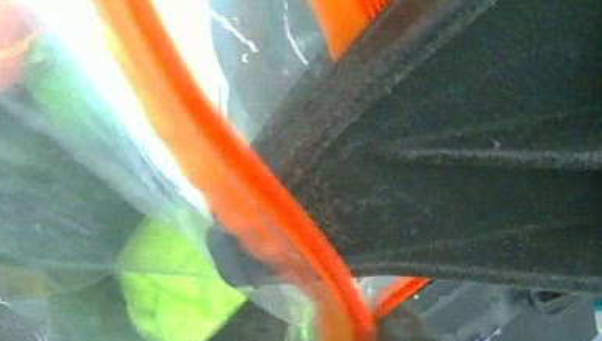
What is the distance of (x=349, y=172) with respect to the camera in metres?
0.098

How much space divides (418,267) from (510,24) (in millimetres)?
40

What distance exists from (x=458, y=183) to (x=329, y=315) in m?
0.030

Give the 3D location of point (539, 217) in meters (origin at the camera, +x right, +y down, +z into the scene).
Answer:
(0.037, 0.007, 0.102)

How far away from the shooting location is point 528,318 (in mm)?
500

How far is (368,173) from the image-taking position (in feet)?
0.320

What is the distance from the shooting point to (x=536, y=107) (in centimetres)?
9.0

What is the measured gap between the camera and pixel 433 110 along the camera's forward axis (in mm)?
91

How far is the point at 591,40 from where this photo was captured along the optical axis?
84 millimetres

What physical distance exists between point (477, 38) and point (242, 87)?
11.92 inches

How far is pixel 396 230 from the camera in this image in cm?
10.4

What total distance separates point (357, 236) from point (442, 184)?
0.016 m

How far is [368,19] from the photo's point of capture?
0.306 ft

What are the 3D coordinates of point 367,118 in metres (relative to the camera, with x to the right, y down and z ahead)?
(0.009, -0.007, 0.092)

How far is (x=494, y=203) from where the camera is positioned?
0.330ft

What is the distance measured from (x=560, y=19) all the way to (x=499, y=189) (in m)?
0.027

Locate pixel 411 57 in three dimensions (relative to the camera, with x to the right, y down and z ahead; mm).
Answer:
(14, -14, 84)
